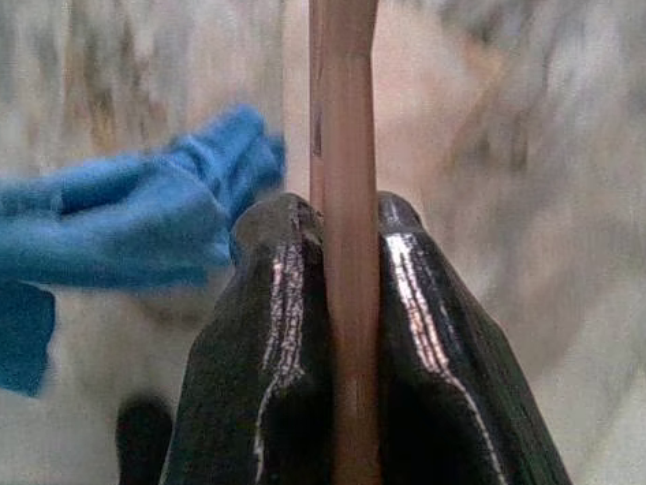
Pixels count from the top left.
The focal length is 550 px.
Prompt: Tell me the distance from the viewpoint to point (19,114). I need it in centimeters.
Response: About 74.3 cm from the camera.

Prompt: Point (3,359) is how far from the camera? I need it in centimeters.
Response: Somewhere near 39.6 cm.

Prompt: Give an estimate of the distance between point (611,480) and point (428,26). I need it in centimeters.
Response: My estimate is 55.7 cm.

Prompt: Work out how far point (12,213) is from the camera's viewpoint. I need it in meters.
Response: The camera is 0.370 m from point (12,213).

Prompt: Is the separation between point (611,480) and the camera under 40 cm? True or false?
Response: false

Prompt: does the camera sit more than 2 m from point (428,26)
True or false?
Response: false

